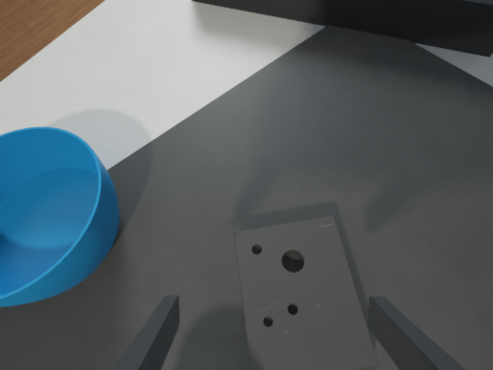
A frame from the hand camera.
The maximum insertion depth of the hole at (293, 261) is 10 mm.
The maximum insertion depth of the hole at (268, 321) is 4 mm.
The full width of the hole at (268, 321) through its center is 5 mm.
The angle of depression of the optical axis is 62 degrees.
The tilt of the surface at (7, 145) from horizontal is 86 degrees.
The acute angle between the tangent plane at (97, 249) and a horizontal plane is 78 degrees.
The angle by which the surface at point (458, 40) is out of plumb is 0 degrees.
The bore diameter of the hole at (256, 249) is 6 mm.
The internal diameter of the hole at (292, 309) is 6 mm.
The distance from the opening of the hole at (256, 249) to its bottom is 5 mm.
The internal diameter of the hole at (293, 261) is 13 mm.
